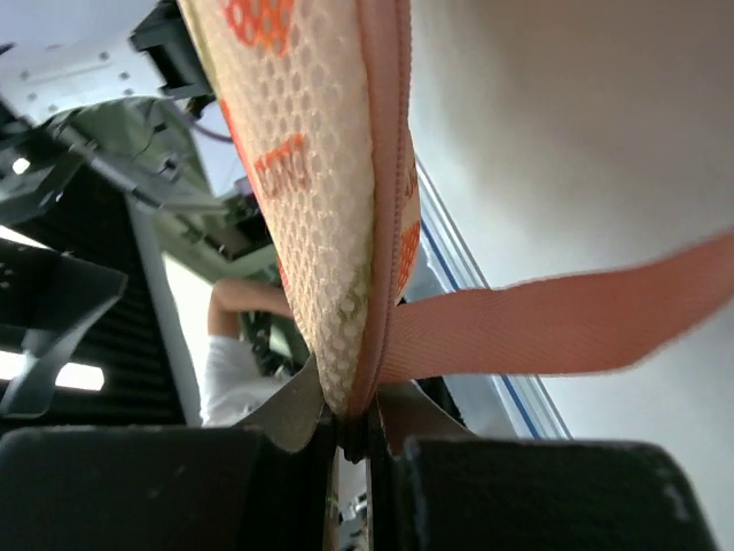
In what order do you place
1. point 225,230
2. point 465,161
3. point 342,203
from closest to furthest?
point 342,203, point 465,161, point 225,230

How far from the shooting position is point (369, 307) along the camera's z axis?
0.236 ft

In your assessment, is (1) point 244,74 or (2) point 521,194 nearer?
(1) point 244,74

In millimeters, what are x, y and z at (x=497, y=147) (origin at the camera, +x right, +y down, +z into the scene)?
(50, -51, 173)

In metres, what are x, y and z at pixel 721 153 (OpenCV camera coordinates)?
(0.063, -0.022, 0.079)

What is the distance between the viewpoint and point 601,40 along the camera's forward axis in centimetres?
9.5

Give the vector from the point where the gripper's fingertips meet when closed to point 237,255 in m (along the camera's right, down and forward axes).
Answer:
(-1.692, -0.336, 5.762)

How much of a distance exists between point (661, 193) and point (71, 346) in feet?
0.99

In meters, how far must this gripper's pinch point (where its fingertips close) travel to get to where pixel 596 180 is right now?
0.09

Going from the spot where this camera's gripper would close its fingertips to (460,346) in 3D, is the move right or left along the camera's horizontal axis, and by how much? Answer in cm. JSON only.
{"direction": "right", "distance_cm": 2.5}

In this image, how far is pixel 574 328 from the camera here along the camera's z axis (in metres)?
0.10

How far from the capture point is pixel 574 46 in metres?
0.10

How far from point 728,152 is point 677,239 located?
2.6 centimetres

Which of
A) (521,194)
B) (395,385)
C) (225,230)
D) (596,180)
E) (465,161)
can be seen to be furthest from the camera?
(225,230)

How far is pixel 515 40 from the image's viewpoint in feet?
0.42

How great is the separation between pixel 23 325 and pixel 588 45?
0.32 m

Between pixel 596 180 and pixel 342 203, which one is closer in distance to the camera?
pixel 342 203

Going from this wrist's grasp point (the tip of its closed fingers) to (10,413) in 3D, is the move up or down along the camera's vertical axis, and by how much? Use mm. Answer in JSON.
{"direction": "down", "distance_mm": 60}

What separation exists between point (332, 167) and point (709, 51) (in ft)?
0.22

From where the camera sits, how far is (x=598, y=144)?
0.368ft

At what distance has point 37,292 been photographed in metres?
0.28

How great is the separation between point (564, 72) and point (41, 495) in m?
0.13

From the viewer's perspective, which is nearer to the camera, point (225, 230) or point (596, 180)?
point (596, 180)

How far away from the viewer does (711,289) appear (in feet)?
0.27

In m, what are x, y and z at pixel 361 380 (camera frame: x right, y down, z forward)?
(-0.001, 0.019, 0.084)

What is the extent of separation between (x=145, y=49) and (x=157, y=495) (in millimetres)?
472

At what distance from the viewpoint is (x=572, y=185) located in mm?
131
